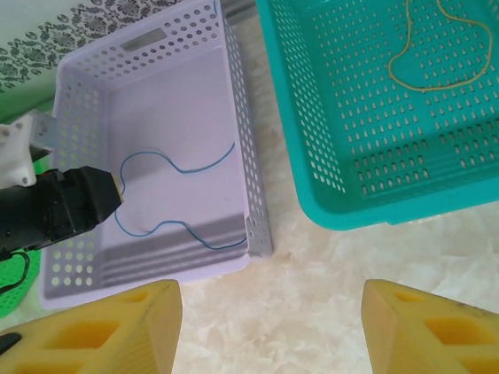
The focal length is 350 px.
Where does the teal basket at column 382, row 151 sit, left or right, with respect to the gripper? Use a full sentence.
The lateral correction needed for the teal basket at column 382, row 151 is to the right.
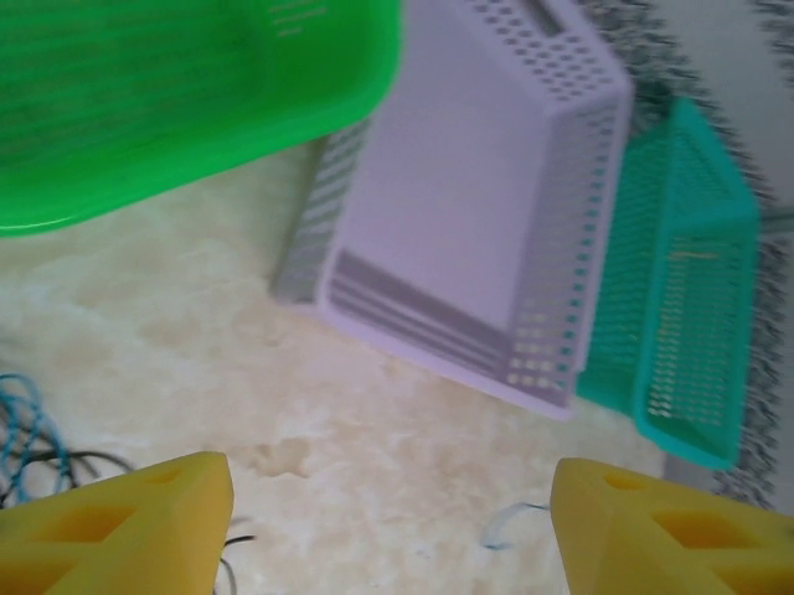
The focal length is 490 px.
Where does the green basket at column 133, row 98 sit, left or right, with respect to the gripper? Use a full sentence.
The lateral correction needed for the green basket at column 133, row 98 is to the left.
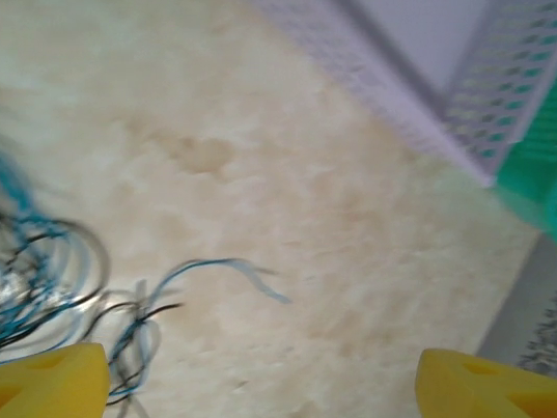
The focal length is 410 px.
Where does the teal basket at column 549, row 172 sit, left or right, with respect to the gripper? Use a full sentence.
The lateral correction needed for the teal basket at column 549, row 172 is to the right.
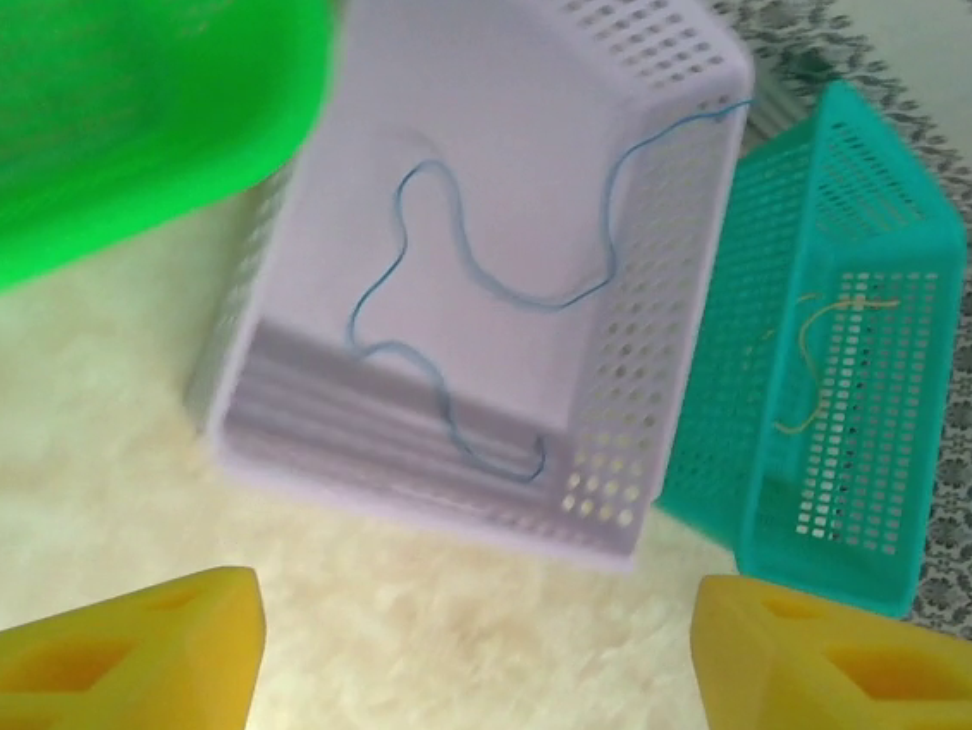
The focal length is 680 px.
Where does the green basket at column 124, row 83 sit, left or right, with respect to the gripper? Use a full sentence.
The lateral correction needed for the green basket at column 124, row 83 is to the left.
